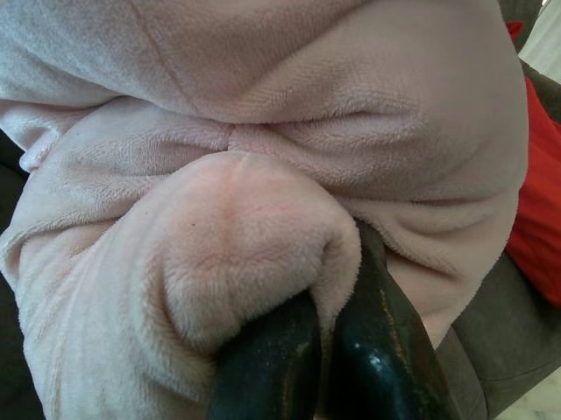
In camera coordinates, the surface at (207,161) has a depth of 7.3 cm.
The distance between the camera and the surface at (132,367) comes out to 6.1 cm.
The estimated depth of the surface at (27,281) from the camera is 10.5 cm.
